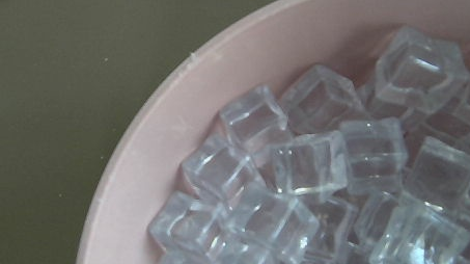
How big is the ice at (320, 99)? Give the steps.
Real size ≈ 2.7 cm
Opposite edges: (288, 113), (353, 86)
Size in pixels = sqrt((353 - 288)^2 + (113 - 86)^2) = 70 px
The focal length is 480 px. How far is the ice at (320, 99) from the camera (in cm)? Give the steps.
Depth = focal length * real size / size in pixels = 480 * 2.7 / 70 = 18.5 cm
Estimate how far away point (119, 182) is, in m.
0.153
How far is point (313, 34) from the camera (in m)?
0.168
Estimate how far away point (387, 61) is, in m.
0.174
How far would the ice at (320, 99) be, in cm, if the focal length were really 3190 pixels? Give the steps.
Depth = focal length * real size / size in pixels = 3190 * 2.7 / 70 = 123.0 cm
